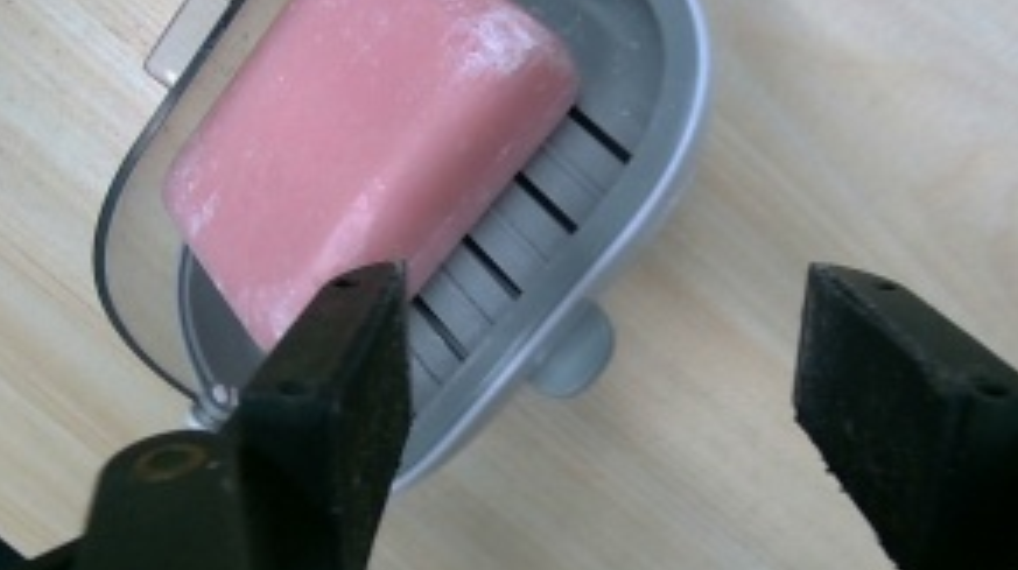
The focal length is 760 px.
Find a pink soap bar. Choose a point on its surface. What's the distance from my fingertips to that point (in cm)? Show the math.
Where the fingertips would meet: pixel (601, 316), depth ≈ 11.2 cm
Pink soap bar: pixel (397, 99), depth ≈ 14.2 cm
Forward = object depth - fingertip depth = 14.2 - 11.2 = 3.0 cm
Right of the fingertips ≈ -3.6 cm
Down from the fingertips ≈ -3.9 cm
Distance = sqrt(forward^2 + right^2 + down^2) = sqrt(3.0^2 + (-3.6)^2 + (-3.9)^2) = 6.1 cm
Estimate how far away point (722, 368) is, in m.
0.194
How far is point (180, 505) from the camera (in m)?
0.062
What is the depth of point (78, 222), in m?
0.204
